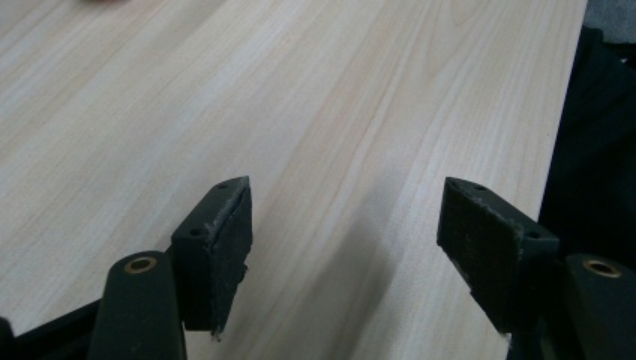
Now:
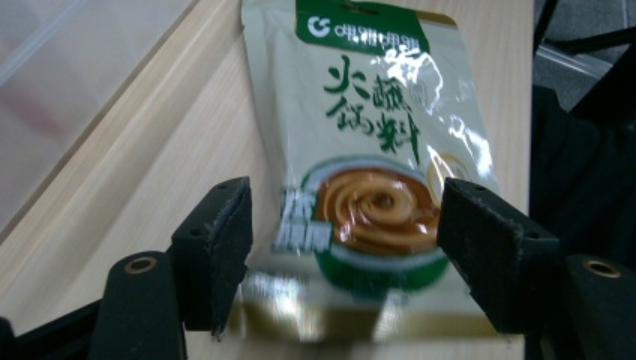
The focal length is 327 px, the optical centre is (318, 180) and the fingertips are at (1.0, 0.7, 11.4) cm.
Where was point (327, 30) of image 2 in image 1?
out of view
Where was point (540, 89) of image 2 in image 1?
[588, 30]
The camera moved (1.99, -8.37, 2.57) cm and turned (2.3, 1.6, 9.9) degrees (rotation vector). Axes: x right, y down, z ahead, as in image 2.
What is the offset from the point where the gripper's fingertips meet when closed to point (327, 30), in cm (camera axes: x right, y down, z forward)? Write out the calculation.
Same point in image 1: out of view, so can't triangulate
Depth by eye: about 16.9 cm
Right of the camera = (x - centre x) * depth / focal length = (327 - 318) * 16.9 / 327 = 0.5 cm
Down from the camera = (y - centre y) * depth / focal length = (30 - 180) * 16.9 / 327 = -7.8 cm
Offset = (right, down, depth) - fingertips = (0.5, -7.8, 16.9) - (1.0, 0.7, 11.4) = (-0.5, -8.5, 5.5) cm
Between the fingers? no
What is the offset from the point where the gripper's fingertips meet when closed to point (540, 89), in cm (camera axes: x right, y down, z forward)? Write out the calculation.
Same point in image 1: (588, 30)
Lens distortion: small
Without the rotation = (588, 30) rotated by (-2.3, -1.6, -9.9) degrees = (541, 7)
Parallax in y = 7 - 89 = -82 px
Pixels from centre = 7 - 180 = -173 px
Depth = (focal length * move down - pixels from centre * move ahead) / parallax = (327 * (-8.37) - (-173) * 2.57) / (-82) = (-2736.99 - (-444.61)) / (-82) = -2292.38 / (-82) = 28.0 cm
Right of the camera: about 19.3 cm
Down from the camera: about -7.9 cm
Offset = (right, down, depth) - fingertips = (19.3, -7.9, 28.0) - (1.0, 0.7, 11.4) = (18.3, -8.6, 16.6) cm
Between the fingers? no
